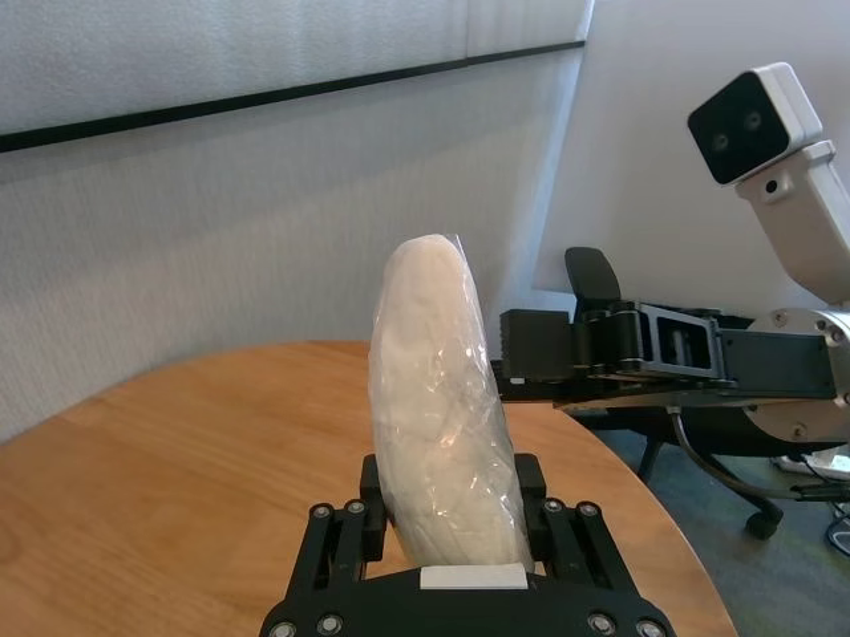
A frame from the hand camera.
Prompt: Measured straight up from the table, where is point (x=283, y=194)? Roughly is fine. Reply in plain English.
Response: Its height is 13 cm.

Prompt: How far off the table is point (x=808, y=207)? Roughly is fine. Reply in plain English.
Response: Its height is 26 cm.

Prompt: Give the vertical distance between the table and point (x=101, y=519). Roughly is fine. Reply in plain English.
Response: It's 0 cm up.

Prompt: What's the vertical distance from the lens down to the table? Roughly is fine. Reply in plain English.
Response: It's 34 cm up.

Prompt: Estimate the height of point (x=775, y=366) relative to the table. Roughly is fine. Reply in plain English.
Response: Its height is 23 cm.

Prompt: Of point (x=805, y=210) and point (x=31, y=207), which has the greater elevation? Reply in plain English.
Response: Point (x=805, y=210) is higher.

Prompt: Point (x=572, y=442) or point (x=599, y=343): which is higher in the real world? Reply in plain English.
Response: Point (x=599, y=343) is higher.

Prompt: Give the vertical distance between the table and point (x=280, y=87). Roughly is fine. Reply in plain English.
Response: Its height is 25 cm.

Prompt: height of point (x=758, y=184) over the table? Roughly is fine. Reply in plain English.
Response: Its height is 27 cm.

